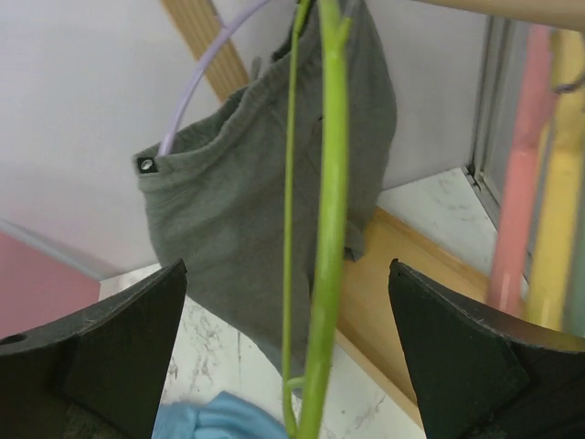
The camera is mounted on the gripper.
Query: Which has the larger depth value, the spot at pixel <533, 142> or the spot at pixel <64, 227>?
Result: spot at pixel <64, 227>
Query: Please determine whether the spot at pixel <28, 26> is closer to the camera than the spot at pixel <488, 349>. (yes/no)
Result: No
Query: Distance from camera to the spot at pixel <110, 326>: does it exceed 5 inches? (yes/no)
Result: No
